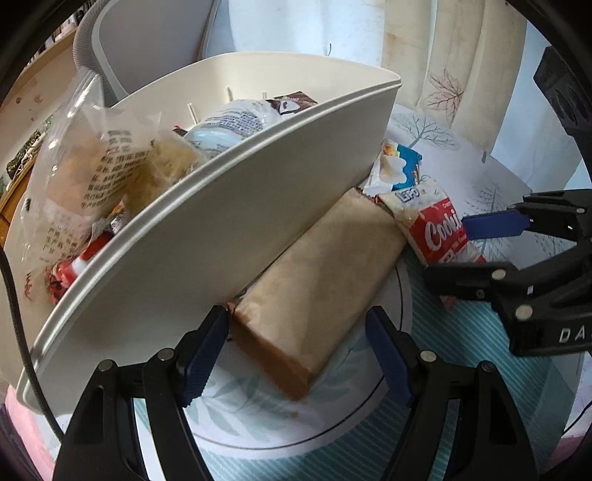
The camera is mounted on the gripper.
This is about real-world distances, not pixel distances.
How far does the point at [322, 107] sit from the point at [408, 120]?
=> roughly 24.4 cm
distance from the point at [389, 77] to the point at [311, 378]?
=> roughly 19.7 cm
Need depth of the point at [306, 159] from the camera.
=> 9.1 cm, roughly.
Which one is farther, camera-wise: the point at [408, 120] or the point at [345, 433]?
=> The point at [408, 120] is further away.
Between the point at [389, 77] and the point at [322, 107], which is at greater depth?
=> the point at [389, 77]
